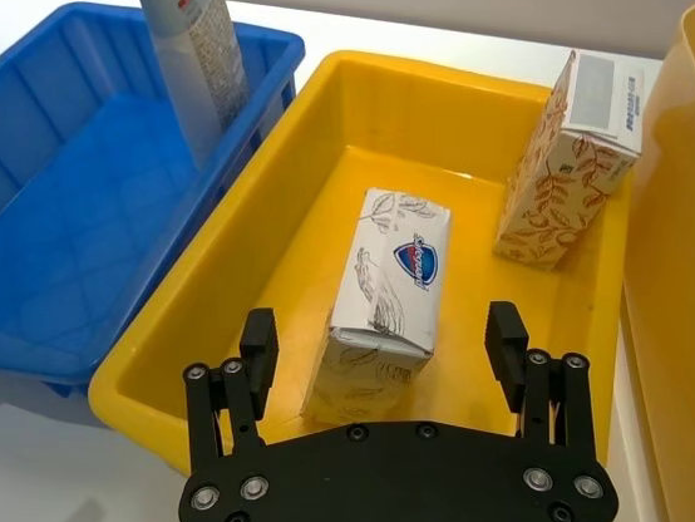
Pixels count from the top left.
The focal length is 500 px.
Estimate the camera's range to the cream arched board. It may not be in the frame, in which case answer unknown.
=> unknown
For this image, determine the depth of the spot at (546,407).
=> about 5.5 in
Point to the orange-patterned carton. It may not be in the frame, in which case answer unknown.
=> (572,159)
